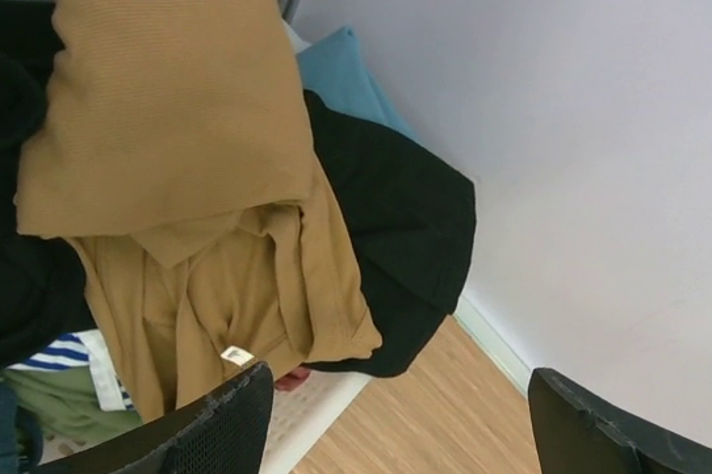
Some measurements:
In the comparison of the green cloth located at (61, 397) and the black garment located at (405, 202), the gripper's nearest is the black garment.
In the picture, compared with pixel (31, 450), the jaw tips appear higher.
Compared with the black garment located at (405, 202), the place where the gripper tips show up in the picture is lower.
